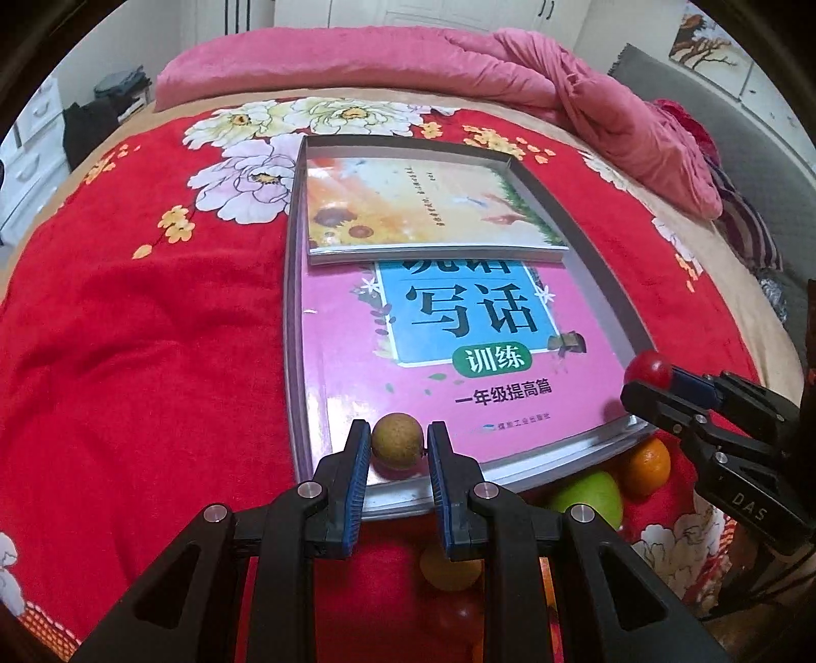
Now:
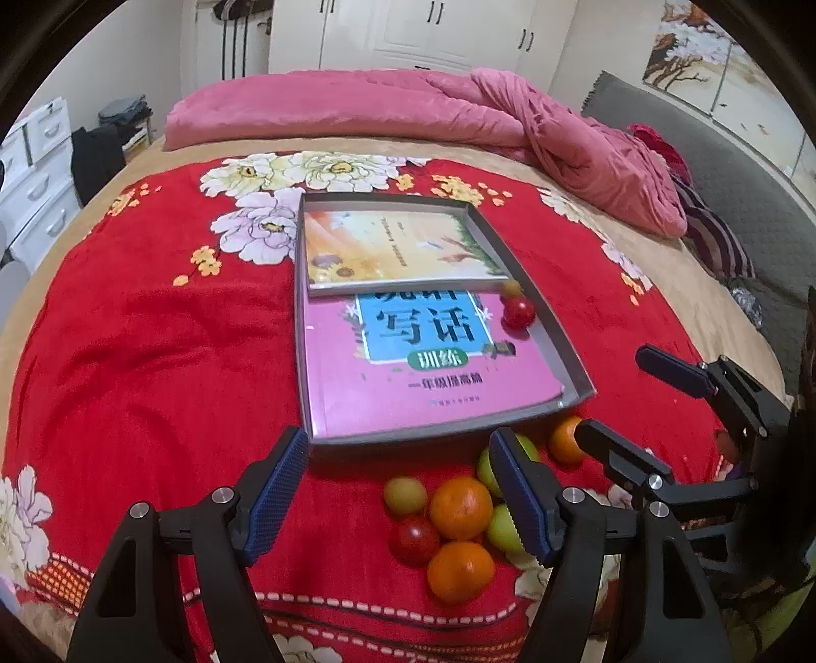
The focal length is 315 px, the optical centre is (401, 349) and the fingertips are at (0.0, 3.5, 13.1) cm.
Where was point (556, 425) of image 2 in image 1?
[637, 450]
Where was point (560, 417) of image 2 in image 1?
[643, 442]
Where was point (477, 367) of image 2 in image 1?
[543, 371]
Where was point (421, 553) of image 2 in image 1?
[469, 636]
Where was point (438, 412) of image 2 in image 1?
[497, 441]
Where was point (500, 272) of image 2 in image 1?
[559, 240]
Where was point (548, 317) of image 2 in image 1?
[619, 301]
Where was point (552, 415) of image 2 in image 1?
[639, 443]
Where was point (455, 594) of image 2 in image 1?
out of view
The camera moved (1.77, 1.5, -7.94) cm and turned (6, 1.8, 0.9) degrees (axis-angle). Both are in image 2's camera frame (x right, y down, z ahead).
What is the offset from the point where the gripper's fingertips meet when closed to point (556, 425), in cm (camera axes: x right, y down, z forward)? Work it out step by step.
In image 1: (637, 450)
Lens distortion: too large to triangulate
Depth by eye ≈ 22.8 cm
Right of the camera ≈ 12.5 cm
Down from the camera ≈ 6.2 cm
Offset = (right, down, depth) − fingertips = (12.5, 6.2, 22.8) − (0.0, 3.5, 13.1) = (12.5, 2.7, 9.7) cm
Between the fingers? no
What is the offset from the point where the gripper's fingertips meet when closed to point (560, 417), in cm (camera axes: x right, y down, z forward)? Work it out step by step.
In image 1: (643, 442)
Lens distortion: too large to triangulate
Depth by eye ≈ 23.0 cm
Right of the camera ≈ 12.9 cm
Down from the camera ≈ 5.6 cm
Offset = (right, down, depth) − fingertips = (12.9, 5.6, 23.0) − (0.0, 3.5, 13.1) = (12.9, 2.1, 9.9) cm
Between the fingers? no
